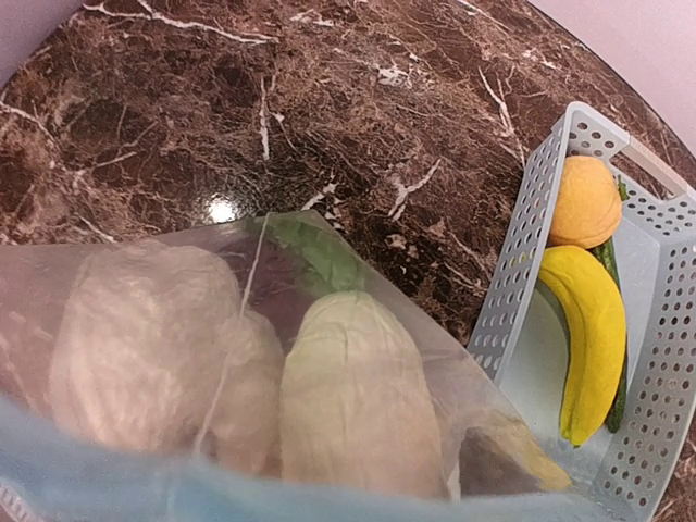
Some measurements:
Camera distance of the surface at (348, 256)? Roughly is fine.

It's about 28 cm away.

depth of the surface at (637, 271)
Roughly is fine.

Approximately 29 cm.

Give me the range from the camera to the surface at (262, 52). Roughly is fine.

Roughly 31 cm.

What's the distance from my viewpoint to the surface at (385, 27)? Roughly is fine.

I'd estimate 32 cm.

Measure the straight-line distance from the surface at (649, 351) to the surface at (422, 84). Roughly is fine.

I'd say 34 cm.

